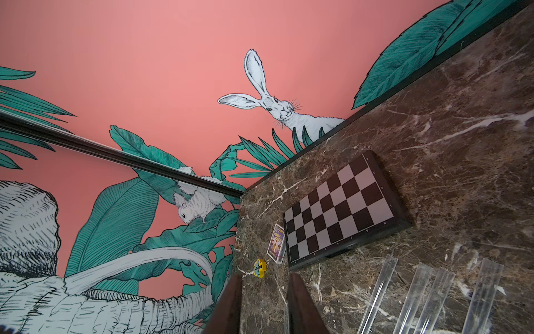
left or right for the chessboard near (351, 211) Right.
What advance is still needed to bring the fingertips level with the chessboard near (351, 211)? Roughly 9.0 in.
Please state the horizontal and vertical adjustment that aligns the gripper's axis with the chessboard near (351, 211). Right by 6.5 in, down by 5.4 in.
